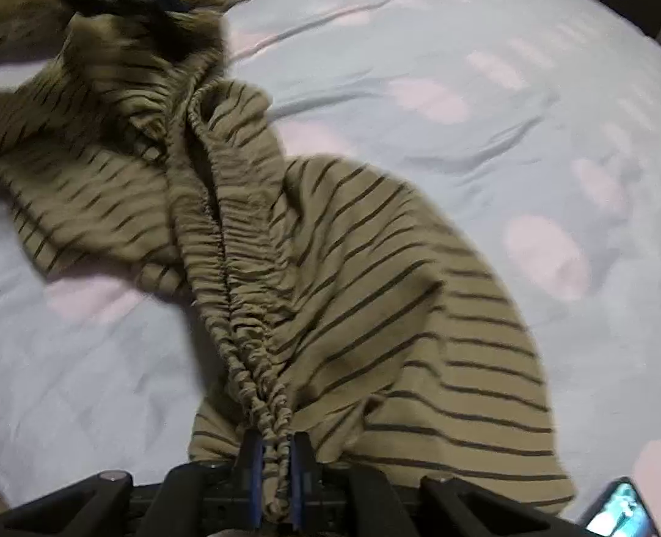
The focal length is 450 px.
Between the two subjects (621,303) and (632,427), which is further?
(621,303)

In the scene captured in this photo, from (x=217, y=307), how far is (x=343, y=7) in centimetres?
44.9

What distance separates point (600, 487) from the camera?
0.603 feet

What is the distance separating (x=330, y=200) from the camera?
186mm

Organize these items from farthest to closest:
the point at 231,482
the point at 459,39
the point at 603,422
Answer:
the point at 459,39
the point at 603,422
the point at 231,482

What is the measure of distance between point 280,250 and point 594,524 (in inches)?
7.57

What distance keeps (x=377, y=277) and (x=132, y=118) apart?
0.554 feet

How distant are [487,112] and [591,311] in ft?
0.658

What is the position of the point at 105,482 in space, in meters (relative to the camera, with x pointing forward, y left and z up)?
(0.072, 0.043, -0.040)

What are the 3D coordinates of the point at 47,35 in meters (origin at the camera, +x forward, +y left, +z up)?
(0.347, 0.271, 0.249)

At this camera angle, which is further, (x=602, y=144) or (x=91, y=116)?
(x=602, y=144)

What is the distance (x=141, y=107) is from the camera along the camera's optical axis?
228 millimetres

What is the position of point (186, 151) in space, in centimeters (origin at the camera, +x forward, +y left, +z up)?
(21.3, 7.0, 6.0)

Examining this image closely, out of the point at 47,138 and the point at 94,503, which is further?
the point at 47,138

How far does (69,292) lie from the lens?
0.197 metres

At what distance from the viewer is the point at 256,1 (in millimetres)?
439

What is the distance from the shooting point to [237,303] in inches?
5.98

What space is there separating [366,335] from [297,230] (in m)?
0.056

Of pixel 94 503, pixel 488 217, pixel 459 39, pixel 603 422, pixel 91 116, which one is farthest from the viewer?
pixel 459 39

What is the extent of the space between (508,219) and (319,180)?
155 millimetres

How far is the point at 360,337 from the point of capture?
0.489ft

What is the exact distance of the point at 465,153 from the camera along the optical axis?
32.1 cm

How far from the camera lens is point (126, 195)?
21.5cm
